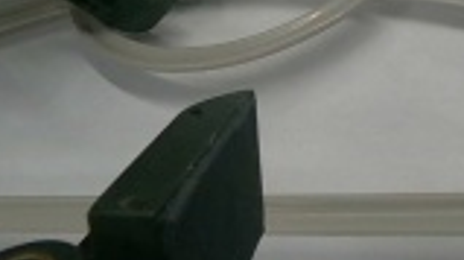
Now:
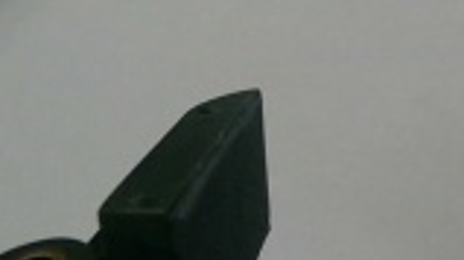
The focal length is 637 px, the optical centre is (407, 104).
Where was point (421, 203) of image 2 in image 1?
out of view
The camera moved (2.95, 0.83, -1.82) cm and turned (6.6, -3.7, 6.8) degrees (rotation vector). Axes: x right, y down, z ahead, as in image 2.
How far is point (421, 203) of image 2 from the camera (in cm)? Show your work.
Same point in image 1: out of view, so can't triangulate
Estimated depth ≈ 19.9 cm
